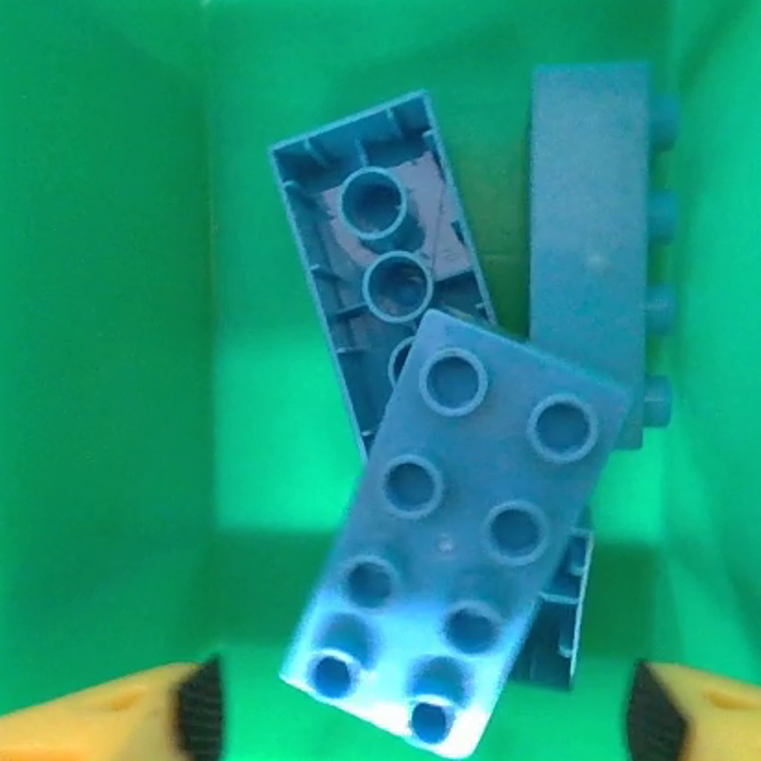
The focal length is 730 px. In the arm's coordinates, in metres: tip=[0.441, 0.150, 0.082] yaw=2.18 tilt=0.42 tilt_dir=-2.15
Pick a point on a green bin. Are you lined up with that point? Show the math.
Green bin: pixel (71, 344)
Where the gripper would land: (440, 654)
Offset right in the image: about -0.056 m
Offset up in the image: about 0.047 m
Image right, in the arm's axes = (cos(yaw), sin(yaw)) = (cos(2.18), sin(2.18)) = (-0.572, 0.820)
Image up, in the arm's axes = (-sin(yaw), cos(yaw)) = (-0.820, -0.572)
Move = offset right * image right + offset up * image up = -0.056 * (-0.572, 0.820) + 0.047 * (-0.820, -0.572) = (-0.007, -0.073) m
New position = tip + move = (0.441, 0.150) + (-0.007, -0.073) = (0.434, 0.077) m
Distance to move = sqrt((-0.007)^2 + (-0.073)^2) = 0.073 m
Lined up (within 0.02 m)? 0.073 >= 0.02, so no
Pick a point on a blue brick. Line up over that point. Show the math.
Blue brick: pixel (447, 531)
Where the gripper would land: (440, 654)
Offset right in the image: about 0.000 m
Offset up in the image: about 0.018 m
Image right, in the arm's axes = (cos(yaw), sin(yaw)) = (cos(2.18), sin(2.18)) = (-0.572, 0.820)
Image up, in the arm's axes = (-sin(yaw), cos(yaw)) = (-0.820, -0.572)
Move = offset right * image right + offset up * image up = 0.000 * (-0.572, 0.820) + 0.018 * (-0.820, -0.572) = (-0.015, -0.010) m
New position = tip + move = (0.441, 0.150) + (-0.015, -0.010) = (0.426, 0.140) m
Distance to move = sqrt((-0.015)^2 + (-0.010)^2) = 0.018 m
Lined up before moving (within 0.02 m)? 0.018 < 0.02, so yes
